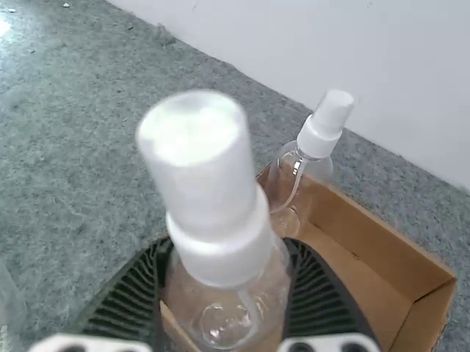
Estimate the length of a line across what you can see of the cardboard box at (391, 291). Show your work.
Actual size ≈ 12.4 cm
Opposite edges: (302, 230), (443, 328)
Apparent size = √((443 - 302)² + (328 - 230)²) = 172 px
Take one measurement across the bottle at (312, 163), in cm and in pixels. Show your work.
Actual size ≈ 3.9 cm
Opposite edges: (279, 151), (332, 171)
Apparent size = √((332 - 279)² + (171 - 151)²) = 57 px
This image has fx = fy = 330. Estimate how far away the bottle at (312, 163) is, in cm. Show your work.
Depth = focal length × actual size / apparent size = 330 × 3.9 / 57 = 22.6 cm
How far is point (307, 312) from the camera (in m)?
0.086
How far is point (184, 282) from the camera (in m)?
0.102
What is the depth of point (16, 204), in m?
0.279
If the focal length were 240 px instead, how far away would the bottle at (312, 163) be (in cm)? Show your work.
Depth = focal length × actual size / apparent size = 240 × 3.9 / 57 = 16.4 cm
